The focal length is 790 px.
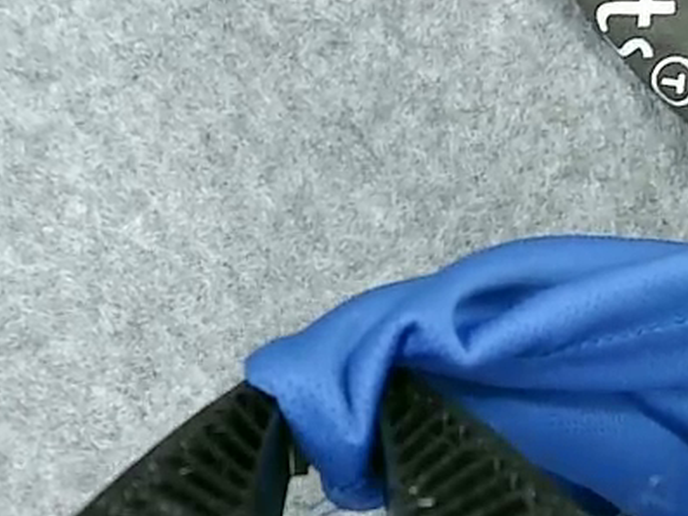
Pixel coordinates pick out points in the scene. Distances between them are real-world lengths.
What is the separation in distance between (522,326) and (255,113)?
102 mm

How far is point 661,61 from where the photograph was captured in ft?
0.615

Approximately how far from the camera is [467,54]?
0.646ft

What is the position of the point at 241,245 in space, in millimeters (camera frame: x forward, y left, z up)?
(204, 26, 3)

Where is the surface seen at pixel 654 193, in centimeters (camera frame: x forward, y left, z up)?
(19.6, -7.8, 1.6)

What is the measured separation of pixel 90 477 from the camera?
21.1 centimetres

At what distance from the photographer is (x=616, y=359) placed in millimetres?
135

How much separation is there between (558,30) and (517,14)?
0.44 inches

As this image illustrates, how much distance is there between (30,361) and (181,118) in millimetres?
75

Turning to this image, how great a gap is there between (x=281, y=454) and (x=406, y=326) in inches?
1.10

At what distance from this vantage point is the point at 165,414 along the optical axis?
0.208 meters

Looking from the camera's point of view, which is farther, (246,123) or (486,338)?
(246,123)

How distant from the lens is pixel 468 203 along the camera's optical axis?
0.199 m

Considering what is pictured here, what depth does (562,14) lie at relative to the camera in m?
0.195

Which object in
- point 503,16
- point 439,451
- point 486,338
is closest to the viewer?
point 439,451

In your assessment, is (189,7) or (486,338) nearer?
(486,338)

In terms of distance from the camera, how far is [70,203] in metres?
0.206

